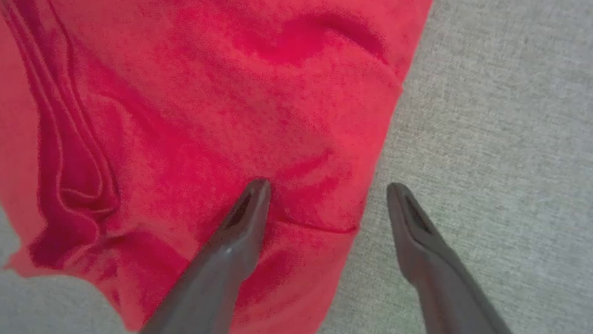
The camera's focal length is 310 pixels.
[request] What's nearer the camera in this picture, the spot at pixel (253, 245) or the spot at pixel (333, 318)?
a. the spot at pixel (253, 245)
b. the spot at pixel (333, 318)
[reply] a
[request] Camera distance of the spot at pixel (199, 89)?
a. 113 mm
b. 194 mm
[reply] a
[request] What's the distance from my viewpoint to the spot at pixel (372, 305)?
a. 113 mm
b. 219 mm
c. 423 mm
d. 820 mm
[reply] a
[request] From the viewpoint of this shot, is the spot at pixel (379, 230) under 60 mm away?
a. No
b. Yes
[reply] a
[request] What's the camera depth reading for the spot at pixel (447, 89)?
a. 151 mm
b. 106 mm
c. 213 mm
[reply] b
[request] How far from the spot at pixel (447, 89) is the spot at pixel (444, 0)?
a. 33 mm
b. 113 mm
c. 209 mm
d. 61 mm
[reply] a
